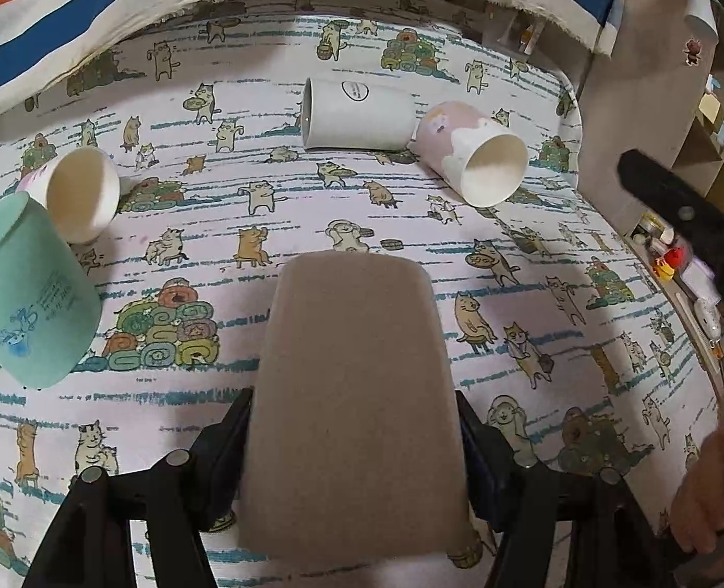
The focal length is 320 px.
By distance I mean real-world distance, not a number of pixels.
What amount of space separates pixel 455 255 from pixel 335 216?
0.315 ft

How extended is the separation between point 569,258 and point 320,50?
35.6cm

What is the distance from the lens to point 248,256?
20.3 centimetres

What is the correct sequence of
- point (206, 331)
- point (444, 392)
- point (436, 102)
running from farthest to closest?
point (436, 102)
point (206, 331)
point (444, 392)

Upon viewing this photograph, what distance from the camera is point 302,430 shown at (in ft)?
0.260

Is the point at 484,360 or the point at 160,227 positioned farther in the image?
the point at 160,227

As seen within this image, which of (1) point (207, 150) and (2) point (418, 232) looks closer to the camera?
(2) point (418, 232)

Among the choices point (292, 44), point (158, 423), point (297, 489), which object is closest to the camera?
point (297, 489)

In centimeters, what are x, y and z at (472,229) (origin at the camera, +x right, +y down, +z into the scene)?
(9.6, -5.6, 26.2)

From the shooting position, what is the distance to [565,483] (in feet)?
0.206

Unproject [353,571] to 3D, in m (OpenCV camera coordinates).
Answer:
(-0.002, 0.118, 0.098)

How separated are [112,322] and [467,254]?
0.254 metres

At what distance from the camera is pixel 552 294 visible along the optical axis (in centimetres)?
22.9

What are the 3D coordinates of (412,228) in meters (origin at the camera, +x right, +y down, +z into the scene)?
(0.040, -0.052, 0.249)

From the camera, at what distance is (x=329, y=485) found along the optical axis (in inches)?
2.73

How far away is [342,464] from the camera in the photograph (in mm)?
73

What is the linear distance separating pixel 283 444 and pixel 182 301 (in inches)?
5.29

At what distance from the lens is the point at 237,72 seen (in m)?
0.283

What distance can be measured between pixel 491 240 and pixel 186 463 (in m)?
0.261

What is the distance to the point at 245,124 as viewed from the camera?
31.9cm

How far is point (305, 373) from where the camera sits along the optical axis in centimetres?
9.1

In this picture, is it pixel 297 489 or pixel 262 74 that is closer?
pixel 297 489

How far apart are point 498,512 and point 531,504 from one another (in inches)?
0.41
